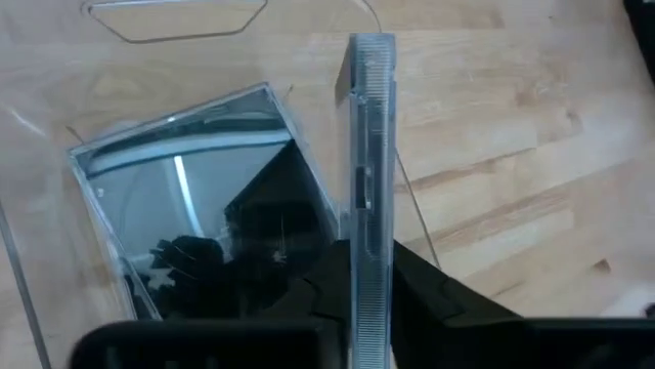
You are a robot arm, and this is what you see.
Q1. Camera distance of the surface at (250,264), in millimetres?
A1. 211 mm.

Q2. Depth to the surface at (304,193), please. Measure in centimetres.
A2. 24 cm.

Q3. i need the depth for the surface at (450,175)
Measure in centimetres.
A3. 30 cm.

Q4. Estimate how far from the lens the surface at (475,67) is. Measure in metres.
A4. 0.35 m.

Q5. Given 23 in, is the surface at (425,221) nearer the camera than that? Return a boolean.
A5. True

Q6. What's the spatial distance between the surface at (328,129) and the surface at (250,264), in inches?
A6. 5 in.

